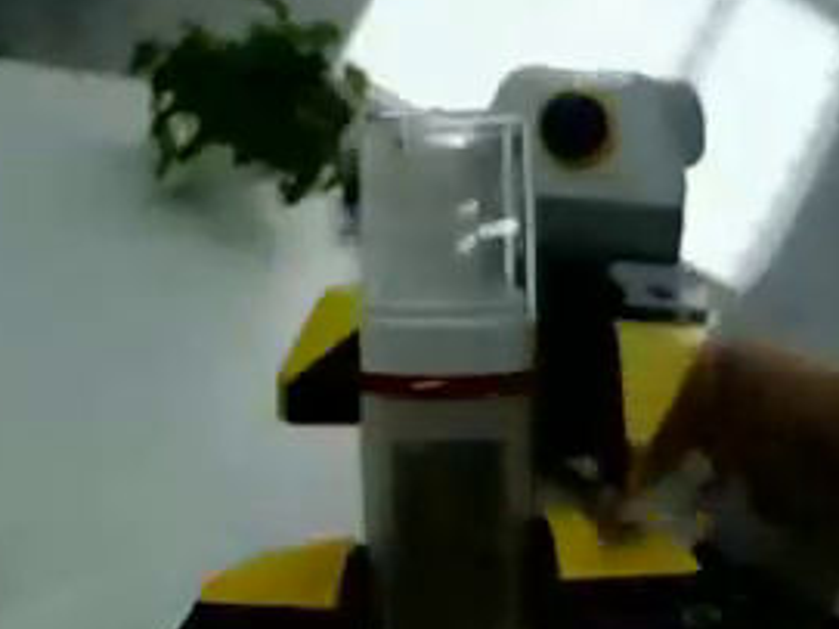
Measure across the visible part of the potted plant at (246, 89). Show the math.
Physical size ≈ 34.8 cm
Opposite edges: (147, 79), (360, 102)
Size in pixels = sqrt((360 - 147)^2 + (102 - 79)^2) = 214 px
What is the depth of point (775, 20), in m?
2.049
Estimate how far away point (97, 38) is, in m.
2.860
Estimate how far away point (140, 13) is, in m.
2.780
